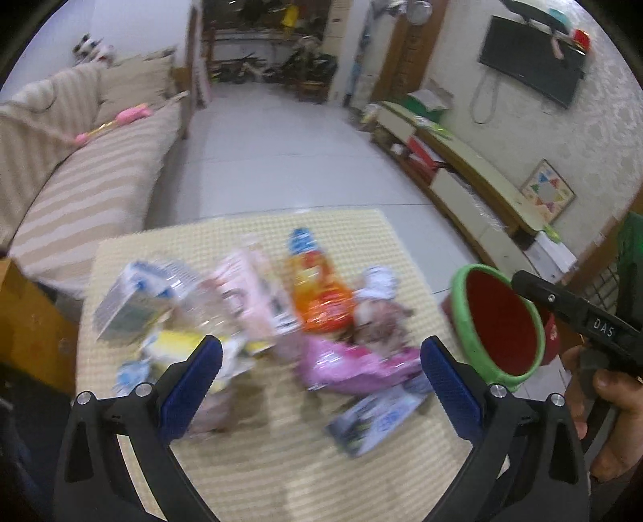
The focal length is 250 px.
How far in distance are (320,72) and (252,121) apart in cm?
123.5

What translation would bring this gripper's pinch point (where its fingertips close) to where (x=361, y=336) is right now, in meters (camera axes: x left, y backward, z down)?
(-0.040, -0.120, 0.034)

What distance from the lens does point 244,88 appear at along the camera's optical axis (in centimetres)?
277.4

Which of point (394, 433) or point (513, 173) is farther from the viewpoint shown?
point (513, 173)

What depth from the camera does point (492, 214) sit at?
3.463ft

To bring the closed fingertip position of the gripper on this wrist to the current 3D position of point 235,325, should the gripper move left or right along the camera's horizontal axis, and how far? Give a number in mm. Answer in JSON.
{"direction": "left", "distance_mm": 92}

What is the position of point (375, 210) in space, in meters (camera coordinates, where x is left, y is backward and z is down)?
(-0.108, -0.486, -0.124)

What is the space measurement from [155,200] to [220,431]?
742 millimetres

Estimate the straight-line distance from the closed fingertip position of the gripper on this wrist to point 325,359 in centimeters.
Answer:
11.8

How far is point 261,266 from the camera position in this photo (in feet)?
0.86

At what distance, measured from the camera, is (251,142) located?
1527mm

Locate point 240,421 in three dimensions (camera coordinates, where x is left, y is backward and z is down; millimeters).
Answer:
(86, -211, 156)

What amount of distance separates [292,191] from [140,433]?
4.163ft

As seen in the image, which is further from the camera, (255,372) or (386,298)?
(386,298)

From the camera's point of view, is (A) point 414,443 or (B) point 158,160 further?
(B) point 158,160

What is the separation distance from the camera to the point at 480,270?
41.4 cm

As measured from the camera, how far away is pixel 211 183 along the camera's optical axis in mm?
1154

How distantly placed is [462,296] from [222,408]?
0.35 metres

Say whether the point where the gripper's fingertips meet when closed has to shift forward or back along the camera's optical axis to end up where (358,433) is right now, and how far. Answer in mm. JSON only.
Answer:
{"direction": "forward", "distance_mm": 70}

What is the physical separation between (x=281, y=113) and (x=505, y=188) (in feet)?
6.79

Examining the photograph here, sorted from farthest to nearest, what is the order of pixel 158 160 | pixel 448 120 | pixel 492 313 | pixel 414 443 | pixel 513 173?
pixel 448 120 > pixel 513 173 > pixel 158 160 > pixel 492 313 > pixel 414 443

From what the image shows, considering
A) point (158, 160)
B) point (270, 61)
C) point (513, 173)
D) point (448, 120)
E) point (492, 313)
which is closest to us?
point (492, 313)

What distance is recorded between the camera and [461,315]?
32.0 cm

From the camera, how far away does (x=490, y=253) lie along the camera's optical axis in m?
1.09

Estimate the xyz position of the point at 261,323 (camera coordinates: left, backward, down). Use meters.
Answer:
(0.060, -0.234, 0.052)

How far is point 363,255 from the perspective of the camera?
1.300 feet

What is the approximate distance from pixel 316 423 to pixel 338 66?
3250 mm
